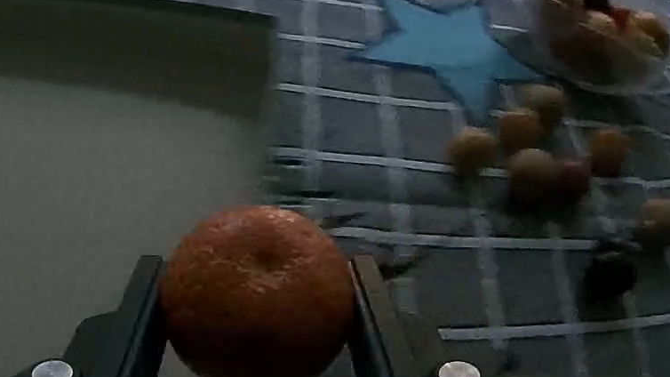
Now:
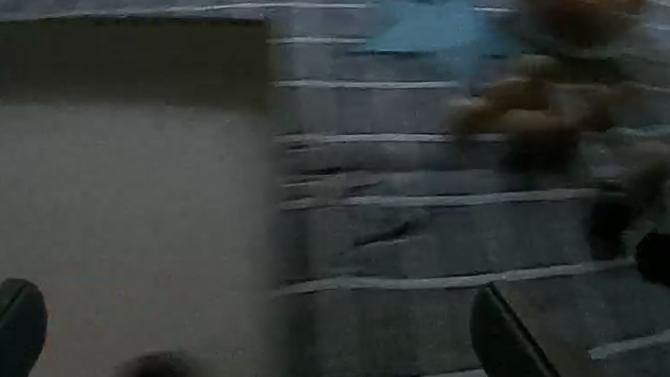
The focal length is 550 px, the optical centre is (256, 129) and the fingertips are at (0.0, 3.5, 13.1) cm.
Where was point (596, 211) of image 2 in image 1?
[597, 267]
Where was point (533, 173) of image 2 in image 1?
[533, 218]
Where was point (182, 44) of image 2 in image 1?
[172, 28]
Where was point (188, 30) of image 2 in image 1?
[179, 14]
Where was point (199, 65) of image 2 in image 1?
[185, 56]
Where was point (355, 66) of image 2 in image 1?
[354, 75]
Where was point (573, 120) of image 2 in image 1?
[580, 163]
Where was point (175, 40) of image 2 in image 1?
[165, 23]
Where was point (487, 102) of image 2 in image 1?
[491, 133]
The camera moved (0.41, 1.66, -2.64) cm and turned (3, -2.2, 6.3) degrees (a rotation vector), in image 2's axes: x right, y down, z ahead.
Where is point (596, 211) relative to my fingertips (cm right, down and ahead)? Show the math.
In image 1: (597, 267)
Lens distortion: too large to triangulate
Estimated depth ~ 22.7 cm
Right of the camera ~ 16.4 cm
Down from the camera ~ 3.9 cm
From the fingertips = (right, down, depth) - fingertips = (16.4, 3.9, 22.7) - (0.0, 3.5, 13.1) = (16.4, 0.4, 9.6) cm
Between the fingers? no
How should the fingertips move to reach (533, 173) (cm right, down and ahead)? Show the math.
In image 1: (533, 218)
Lens distortion: noticeable, but triangulation still works here
Without the rotation = (533, 218) rotated by (-3, 2.2, -6.3) degrees = (573, 217)
Parallax in y = 217 - 173 = 44 px
Pixels from centre = 217 - 129 = 88 px
Depth = (focal length * move down - pixels from centre * move ahead) / parallax = (550 * 1.66 - 88 * (-2.64)) / 44 = (913 - (-232.32)) / 44 = 1145.32 / 44 = 26.0 cm
Right of the camera ~ 14.5 cm
Down from the camera ~ 2.3 cm
From the fingertips = (right, down, depth) - fingertips = (14.5, 2.3, 26.0) - (0.0, 3.5, 13.1) = (14.5, -1.2, 12.9) cm
Between the fingers? no
